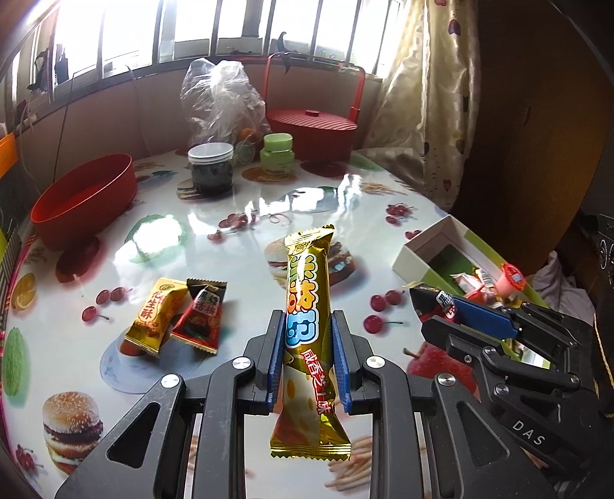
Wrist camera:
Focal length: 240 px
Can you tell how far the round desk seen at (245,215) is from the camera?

Maybe 29.5 centimetres.

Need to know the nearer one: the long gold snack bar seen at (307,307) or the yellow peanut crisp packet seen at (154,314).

The closer one is the long gold snack bar.

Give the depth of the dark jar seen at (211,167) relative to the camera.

I'd say 30.6 centimetres.

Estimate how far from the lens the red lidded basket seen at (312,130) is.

About 40.8 centimetres.

